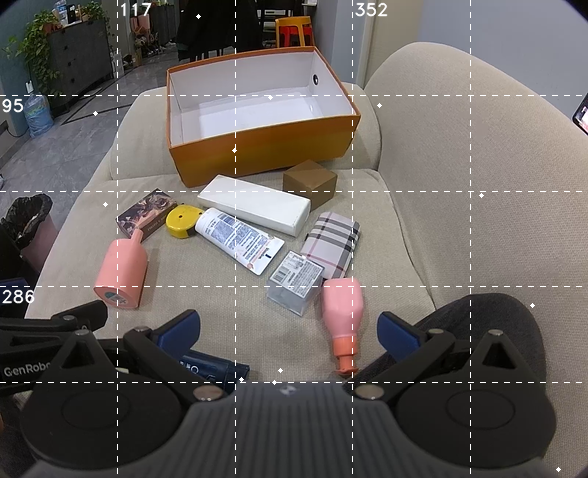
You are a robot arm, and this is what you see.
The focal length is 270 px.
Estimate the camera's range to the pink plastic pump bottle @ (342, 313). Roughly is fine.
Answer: about 25 cm
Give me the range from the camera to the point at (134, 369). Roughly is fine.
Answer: about 8 cm
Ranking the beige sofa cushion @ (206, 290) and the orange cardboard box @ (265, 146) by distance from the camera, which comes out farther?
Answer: the orange cardboard box
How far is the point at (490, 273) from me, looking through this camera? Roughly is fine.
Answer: about 24 cm
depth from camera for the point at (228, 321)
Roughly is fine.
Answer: about 28 cm
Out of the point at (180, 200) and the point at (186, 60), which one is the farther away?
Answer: the point at (186, 60)
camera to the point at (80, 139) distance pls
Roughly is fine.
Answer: about 131 cm
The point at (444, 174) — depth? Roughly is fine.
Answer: about 32 cm
